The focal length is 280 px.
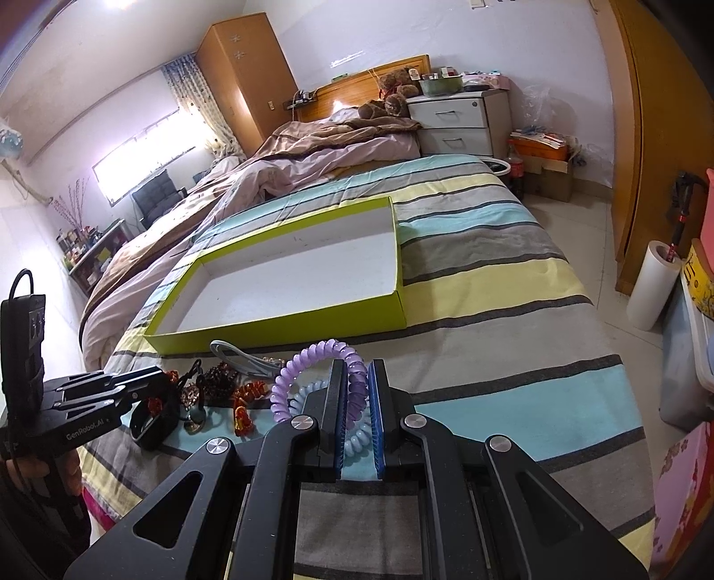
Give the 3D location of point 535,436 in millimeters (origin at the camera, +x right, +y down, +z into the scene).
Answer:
(91, 69, 104)

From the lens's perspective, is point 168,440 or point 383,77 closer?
point 168,440

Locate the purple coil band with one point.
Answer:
[313, 370]

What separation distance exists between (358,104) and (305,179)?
126.3 centimetres

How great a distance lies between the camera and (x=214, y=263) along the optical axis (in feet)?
1.15

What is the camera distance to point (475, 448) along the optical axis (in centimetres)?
6.8

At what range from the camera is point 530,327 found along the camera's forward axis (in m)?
0.15

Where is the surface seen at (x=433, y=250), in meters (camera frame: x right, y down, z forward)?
(0.070, -0.044, 0.235)

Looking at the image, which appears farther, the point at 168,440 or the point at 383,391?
the point at 168,440

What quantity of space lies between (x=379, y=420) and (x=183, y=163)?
328.3 centimetres

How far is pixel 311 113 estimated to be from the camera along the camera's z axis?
2057 mm

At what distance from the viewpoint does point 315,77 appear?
1871 millimetres

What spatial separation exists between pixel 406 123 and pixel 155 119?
2729mm

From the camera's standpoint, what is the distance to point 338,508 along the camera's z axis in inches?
4.29

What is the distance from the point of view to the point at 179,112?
2.01 meters

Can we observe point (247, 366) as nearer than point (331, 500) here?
No

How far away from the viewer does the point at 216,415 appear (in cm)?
17.7

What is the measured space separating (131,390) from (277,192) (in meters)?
0.93
